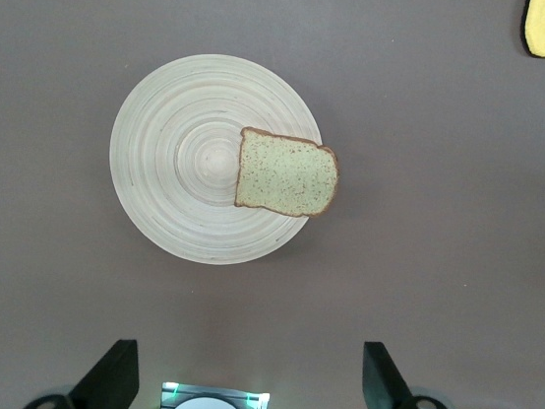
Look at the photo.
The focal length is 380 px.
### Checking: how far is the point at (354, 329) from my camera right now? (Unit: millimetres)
664 mm

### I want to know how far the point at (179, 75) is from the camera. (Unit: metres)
0.504 m

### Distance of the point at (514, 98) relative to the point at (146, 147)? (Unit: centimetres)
53.9 cm

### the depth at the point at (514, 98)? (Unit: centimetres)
55.0 cm

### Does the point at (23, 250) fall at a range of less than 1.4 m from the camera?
yes

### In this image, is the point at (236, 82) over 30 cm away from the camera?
yes

